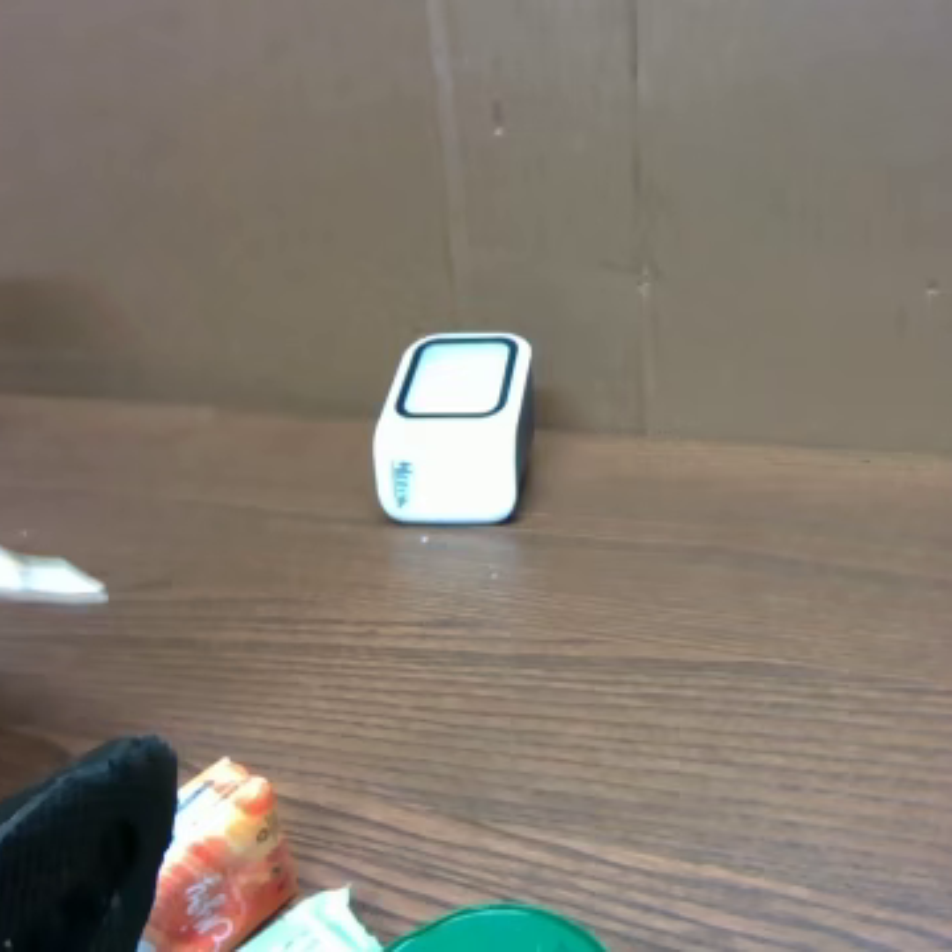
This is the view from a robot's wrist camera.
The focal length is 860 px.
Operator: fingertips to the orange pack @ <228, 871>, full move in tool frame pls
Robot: Left 11.5 centimetres, down 15.6 centimetres and forward 12.1 centimetres
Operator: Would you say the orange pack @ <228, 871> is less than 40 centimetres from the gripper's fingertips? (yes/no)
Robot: Yes
